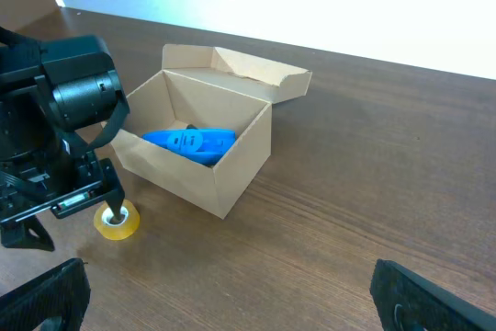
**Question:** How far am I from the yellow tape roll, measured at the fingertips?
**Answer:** Approximately 328 mm.

